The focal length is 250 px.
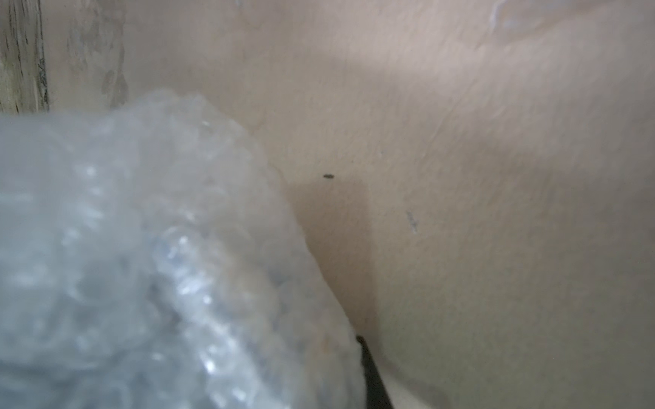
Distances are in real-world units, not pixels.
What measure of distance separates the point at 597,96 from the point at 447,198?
0.040 m

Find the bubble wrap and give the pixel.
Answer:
[115, 279]

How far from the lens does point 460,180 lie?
0.251ft

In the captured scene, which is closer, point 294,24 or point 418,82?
point 418,82

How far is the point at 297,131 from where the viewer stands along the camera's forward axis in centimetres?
10.9

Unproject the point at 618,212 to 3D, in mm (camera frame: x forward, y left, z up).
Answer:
(58, -70, -2)

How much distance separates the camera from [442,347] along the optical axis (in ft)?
0.277

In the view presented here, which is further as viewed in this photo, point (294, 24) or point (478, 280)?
point (294, 24)

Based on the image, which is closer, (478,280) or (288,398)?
(288,398)

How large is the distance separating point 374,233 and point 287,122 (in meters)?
0.058

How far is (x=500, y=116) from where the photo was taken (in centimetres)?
6.9

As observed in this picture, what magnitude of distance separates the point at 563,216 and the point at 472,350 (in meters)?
0.046

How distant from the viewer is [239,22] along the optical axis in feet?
0.393

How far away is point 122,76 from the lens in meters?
0.191

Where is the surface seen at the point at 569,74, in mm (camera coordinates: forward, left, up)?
(61, -59, 30)

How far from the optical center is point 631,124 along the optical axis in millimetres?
56

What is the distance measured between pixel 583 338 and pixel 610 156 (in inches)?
1.74

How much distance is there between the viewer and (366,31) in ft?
0.287
